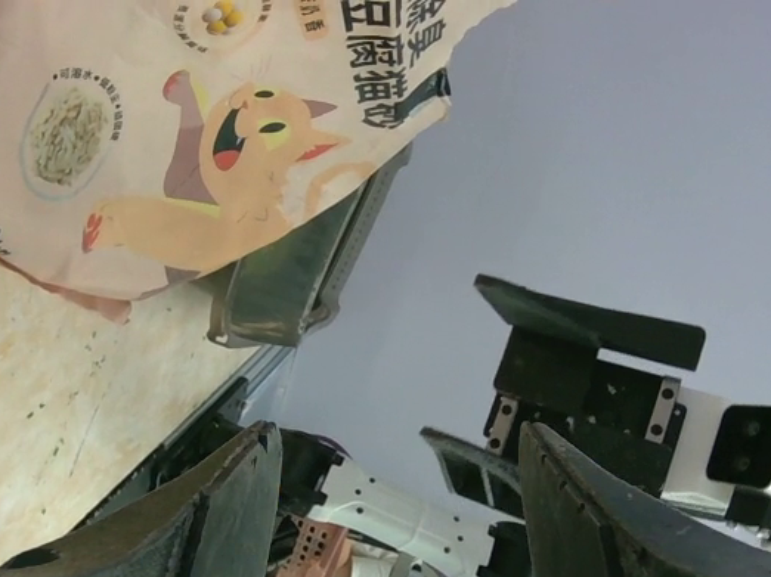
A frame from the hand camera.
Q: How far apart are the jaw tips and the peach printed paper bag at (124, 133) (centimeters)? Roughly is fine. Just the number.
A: 19
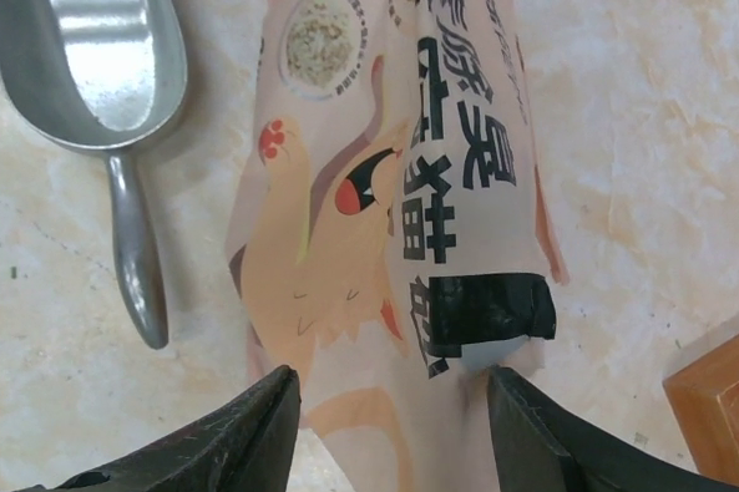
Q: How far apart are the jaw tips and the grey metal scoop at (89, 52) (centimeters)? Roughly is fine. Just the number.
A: 26
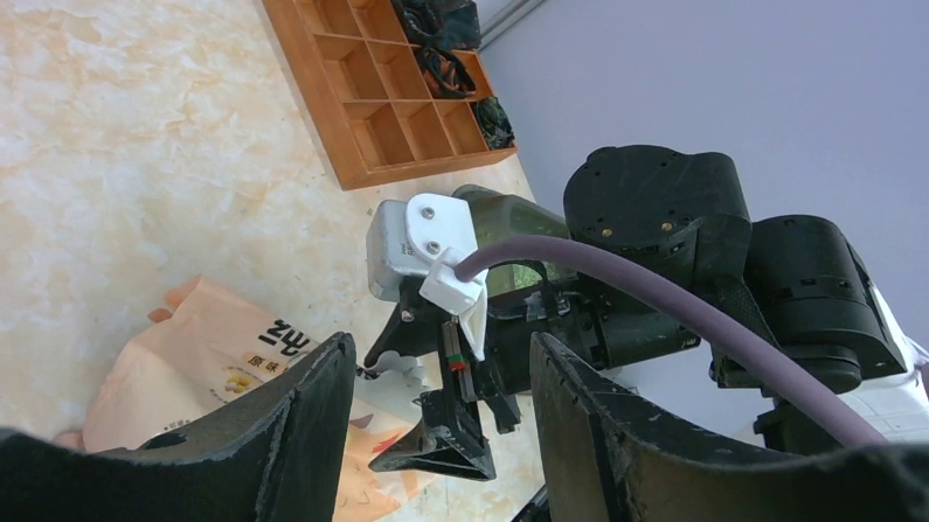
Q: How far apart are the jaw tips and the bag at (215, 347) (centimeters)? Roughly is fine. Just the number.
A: 22
